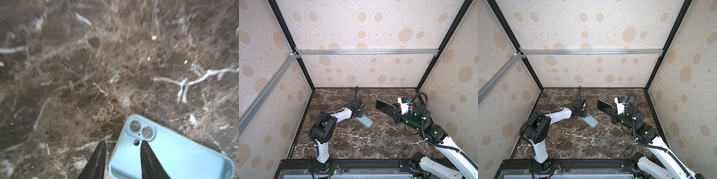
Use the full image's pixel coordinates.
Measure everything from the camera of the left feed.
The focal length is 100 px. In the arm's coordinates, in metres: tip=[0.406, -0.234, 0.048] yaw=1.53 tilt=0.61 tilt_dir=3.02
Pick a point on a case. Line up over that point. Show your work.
Case: at (172, 153)
Where the gripper would land: (120, 136)
Gap right in the picture: about 0.068 m
Gap up in the picture: about -0.023 m
Picture right, in the arm's axes = (cos(yaw), sin(yaw)) = (cos(1.53), sin(1.53)) = (0.041, 0.999)
Picture up, in the arm's axes = (-sin(yaw), cos(yaw)) = (-0.999, 0.041)
Move = gap right * picture right + gap up * picture up = 0.068 * (0.041, 0.999) + (-0.023) * (-0.999, 0.041) = (0.026, 0.067) m
New position = tip + move = (0.406, -0.234) + (0.026, 0.067) = (0.432, -0.167) m
Distance to move = sqrt(0.026^2 + 0.067^2) = 0.072 m
Lined up before the move (within 0.02 m)? 0.072 >= 0.02, so no
